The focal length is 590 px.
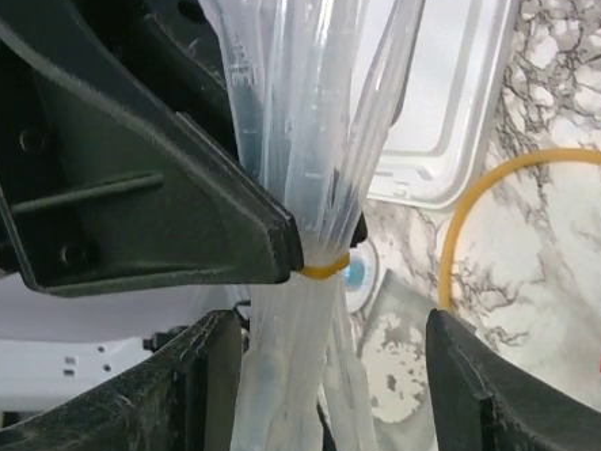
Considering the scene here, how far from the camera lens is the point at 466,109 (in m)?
0.421

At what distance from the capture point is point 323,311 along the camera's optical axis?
13.6 centimetres

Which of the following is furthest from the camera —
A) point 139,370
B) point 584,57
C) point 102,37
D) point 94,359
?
point 94,359

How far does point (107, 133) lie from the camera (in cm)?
13.5

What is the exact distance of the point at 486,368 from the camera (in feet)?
0.318

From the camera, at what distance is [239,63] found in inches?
4.95

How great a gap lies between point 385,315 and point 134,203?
35.6cm

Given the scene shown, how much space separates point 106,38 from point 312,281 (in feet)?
0.272

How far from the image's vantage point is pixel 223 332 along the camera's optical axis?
12.5cm

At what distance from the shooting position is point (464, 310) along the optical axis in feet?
1.332

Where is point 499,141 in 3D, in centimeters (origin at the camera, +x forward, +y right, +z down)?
(40.7, 14.1, -5.9)

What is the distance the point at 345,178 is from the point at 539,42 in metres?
0.329

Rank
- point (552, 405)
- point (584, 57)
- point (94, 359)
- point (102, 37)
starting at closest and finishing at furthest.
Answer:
point (552, 405), point (102, 37), point (584, 57), point (94, 359)

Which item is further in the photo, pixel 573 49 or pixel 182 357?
pixel 573 49

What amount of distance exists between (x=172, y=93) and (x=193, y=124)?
1.10 inches

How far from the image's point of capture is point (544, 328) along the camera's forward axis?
0.345 metres

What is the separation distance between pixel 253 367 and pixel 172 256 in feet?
0.107

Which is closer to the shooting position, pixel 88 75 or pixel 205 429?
pixel 205 429

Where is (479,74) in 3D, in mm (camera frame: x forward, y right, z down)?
(416, 129, -108)

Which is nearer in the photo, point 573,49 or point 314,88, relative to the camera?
point 314,88

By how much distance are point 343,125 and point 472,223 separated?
316 mm

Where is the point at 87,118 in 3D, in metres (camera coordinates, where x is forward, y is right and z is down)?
(0.138, -0.048, -0.024)

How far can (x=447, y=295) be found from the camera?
0.423 meters
